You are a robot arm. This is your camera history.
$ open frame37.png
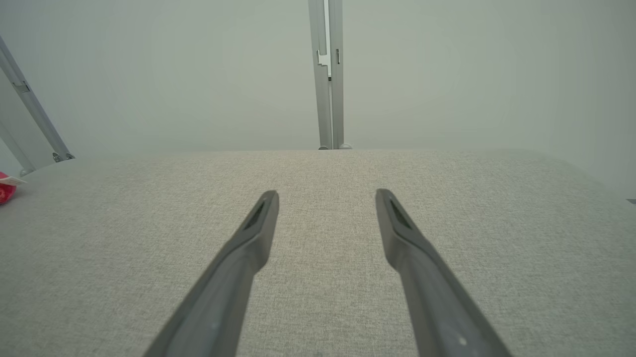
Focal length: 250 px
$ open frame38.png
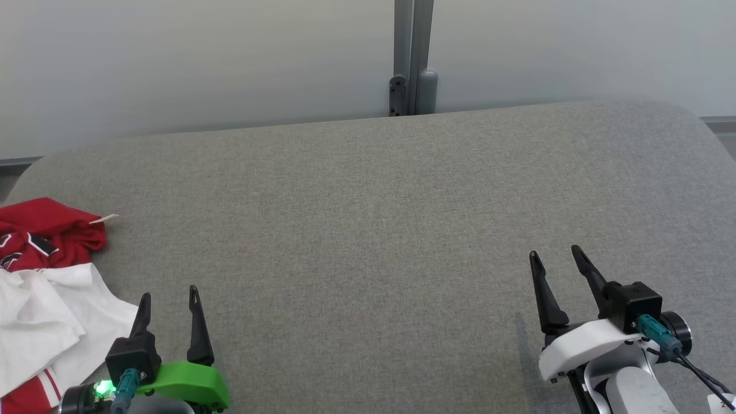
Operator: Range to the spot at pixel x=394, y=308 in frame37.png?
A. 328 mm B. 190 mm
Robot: B
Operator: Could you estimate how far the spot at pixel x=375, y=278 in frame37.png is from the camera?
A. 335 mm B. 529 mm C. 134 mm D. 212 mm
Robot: D
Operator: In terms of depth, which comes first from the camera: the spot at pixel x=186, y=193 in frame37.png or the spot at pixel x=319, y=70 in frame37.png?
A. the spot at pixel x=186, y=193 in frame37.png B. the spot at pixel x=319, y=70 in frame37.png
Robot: A
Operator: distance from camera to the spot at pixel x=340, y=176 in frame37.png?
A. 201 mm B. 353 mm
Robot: B
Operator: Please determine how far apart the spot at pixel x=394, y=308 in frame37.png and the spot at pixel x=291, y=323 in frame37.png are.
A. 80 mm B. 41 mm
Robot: A
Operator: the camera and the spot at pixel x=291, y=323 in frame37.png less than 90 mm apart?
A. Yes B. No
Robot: B
